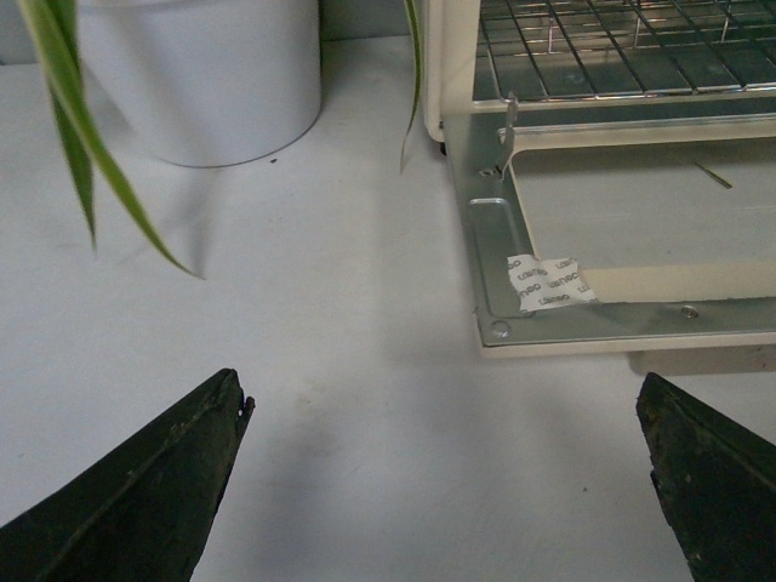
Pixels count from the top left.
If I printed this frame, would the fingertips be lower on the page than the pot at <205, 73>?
yes
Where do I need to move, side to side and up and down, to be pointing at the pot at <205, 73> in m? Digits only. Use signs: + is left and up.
[+0.112, +0.044]
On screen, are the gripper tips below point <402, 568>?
no
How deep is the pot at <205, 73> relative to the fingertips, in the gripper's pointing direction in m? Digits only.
0.224
